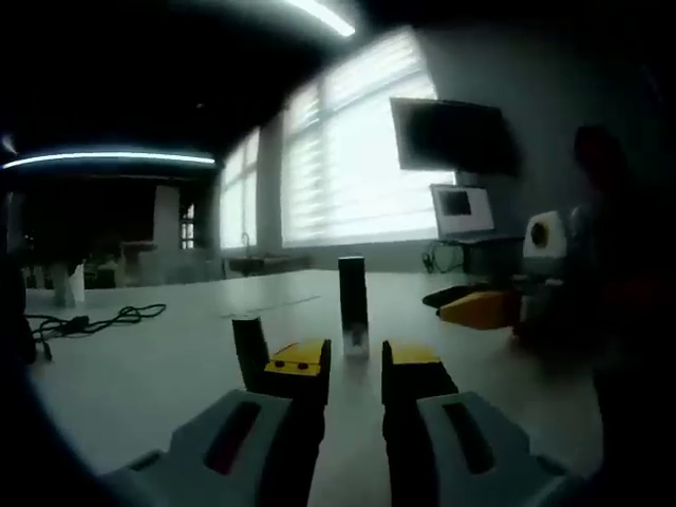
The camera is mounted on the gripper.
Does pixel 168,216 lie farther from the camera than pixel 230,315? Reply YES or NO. YES
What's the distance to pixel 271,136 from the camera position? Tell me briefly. I'd estimate 2.43 m.
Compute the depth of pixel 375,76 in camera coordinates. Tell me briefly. The camera is 1.43 m from pixel 375,76.
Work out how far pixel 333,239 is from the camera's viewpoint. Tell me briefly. About 1.79 m from the camera.
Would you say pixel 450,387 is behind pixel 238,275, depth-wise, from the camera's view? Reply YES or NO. NO
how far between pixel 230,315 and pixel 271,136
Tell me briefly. Somewhere around 2.58 m.
